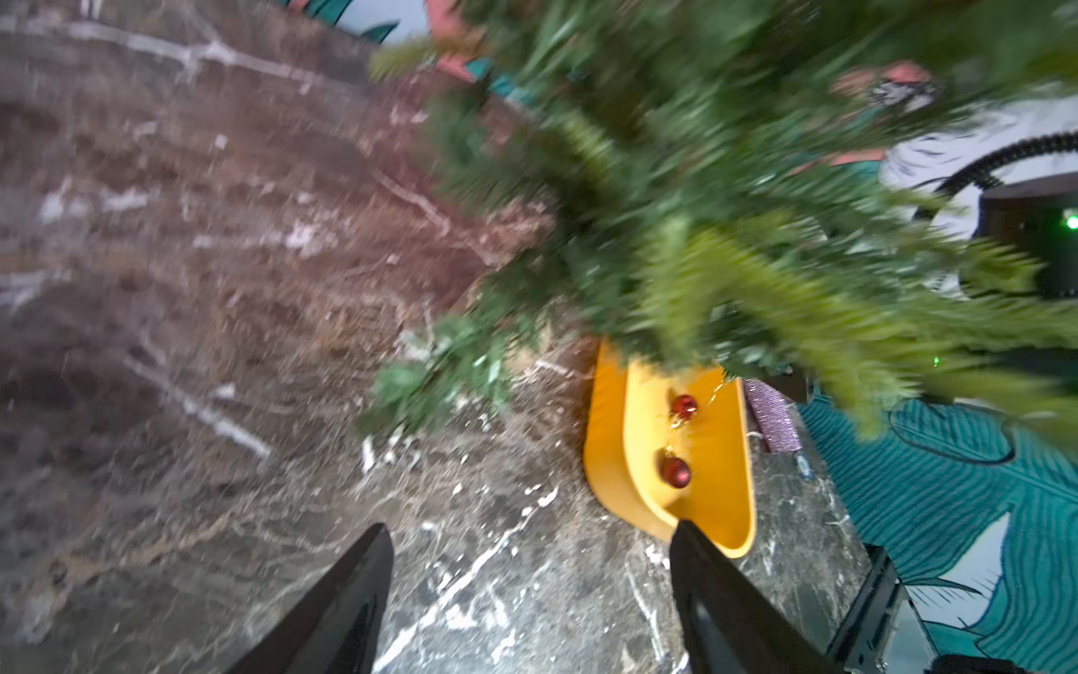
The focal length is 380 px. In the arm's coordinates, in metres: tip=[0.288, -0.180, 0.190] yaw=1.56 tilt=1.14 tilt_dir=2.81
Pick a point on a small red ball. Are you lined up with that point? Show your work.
Small red ball: at (675, 471)
Going straight down, the gripper lands at: (357, 567)
Offset right in the picture ≈ 0.275 m
Offset up in the picture ≈ 0.079 m
Picture right, in the arm's axes = (cos(yaw), sin(yaw)) = (cos(1.56), sin(1.56)) = (0.011, 1.000)
Picture up, in the arm's axes = (-sin(yaw), cos(yaw)) = (-1.000, 0.011)
Move = offset right × picture right + offset up × picture up = 0.275 × (0.011, 1.000) + 0.079 × (-1.000, 0.011) = (-0.076, 0.276) m
Target = tip + move = (0.288, -0.180) + (-0.076, 0.276) = (0.212, 0.096) m
Distance to move = √((-0.076)² + 0.276²) = 0.286 m
Lined up (within 0.02 m)? 0.286 ≥ 0.02, so no
